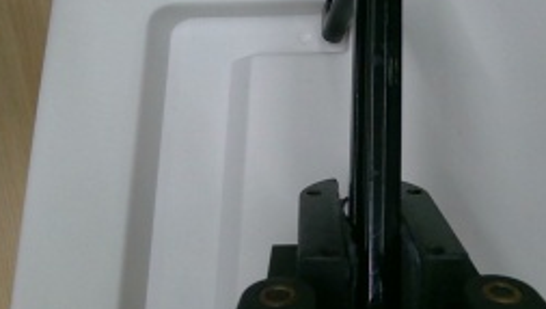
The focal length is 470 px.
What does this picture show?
A black gripper and a shiny black rod are seen over a white surface with molded ridges, with a strip of wood-look surface at the left edge.
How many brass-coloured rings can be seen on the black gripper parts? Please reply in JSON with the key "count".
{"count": 2}
How far does the point at (376, 87) lie from the point of view of this shot?
The camera is 8.7 cm from the point at (376, 87).
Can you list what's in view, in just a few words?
black gripper, black rod, white molded surface, wood-look surface
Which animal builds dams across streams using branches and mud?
Beavers build dams out of branches and mud.
